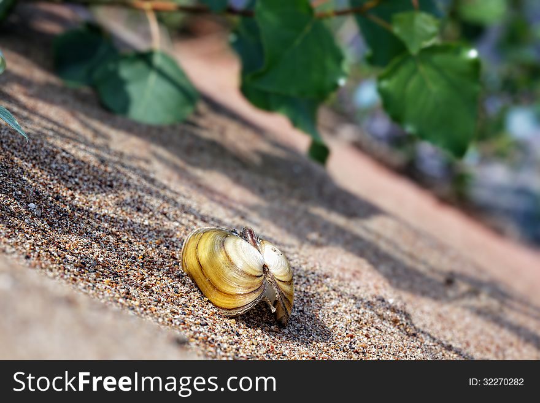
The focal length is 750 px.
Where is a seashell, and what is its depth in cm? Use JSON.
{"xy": [239, 271], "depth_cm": 39.3}
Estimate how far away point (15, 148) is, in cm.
42.9
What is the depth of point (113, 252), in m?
0.407
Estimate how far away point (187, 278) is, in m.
0.413
